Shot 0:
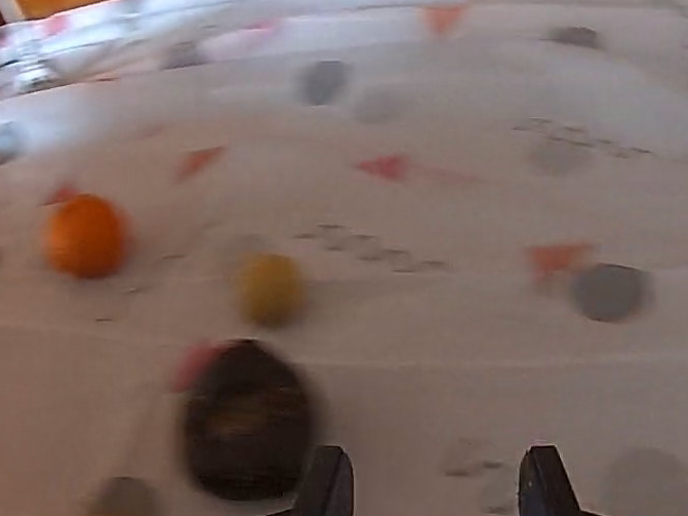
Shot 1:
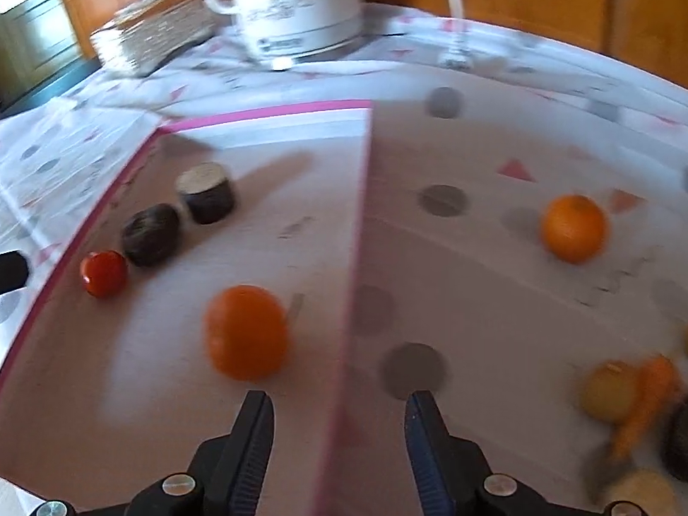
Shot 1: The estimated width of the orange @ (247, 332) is 37 mm.
